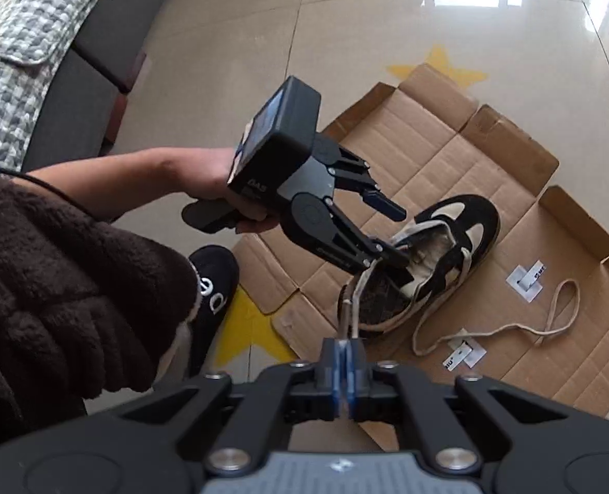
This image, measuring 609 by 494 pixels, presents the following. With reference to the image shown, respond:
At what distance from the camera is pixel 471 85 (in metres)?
0.536

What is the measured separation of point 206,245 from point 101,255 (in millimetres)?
284

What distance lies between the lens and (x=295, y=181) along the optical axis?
312 millimetres

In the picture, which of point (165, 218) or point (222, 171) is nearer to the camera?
point (222, 171)

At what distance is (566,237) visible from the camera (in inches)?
17.11

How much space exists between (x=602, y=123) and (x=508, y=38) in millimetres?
223

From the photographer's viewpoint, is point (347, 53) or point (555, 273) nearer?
point (555, 273)

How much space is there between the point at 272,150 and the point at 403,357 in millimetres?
332

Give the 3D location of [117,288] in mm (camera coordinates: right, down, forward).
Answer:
(-191, 40, 358)

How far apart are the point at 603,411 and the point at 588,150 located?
1.259 feet

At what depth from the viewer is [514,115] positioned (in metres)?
0.503

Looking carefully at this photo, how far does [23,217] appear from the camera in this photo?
0.914 ft

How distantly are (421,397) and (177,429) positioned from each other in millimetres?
54

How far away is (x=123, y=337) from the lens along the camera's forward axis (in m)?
0.375

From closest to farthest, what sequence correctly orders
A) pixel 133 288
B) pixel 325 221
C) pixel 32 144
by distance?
pixel 325 221, pixel 133 288, pixel 32 144

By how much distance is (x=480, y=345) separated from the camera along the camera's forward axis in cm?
44.4

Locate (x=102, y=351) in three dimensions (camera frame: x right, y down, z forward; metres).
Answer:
(-0.201, 0.100, 0.332)

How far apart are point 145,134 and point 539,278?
0.753 meters

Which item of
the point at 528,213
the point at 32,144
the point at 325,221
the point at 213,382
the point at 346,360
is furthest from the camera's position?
the point at 32,144

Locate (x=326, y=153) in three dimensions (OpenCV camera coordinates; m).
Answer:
(0.020, -0.088, 0.357)

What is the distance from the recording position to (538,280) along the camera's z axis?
0.436 meters

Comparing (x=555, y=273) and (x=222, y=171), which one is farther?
(x=555, y=273)

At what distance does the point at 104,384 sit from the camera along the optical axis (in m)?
0.359
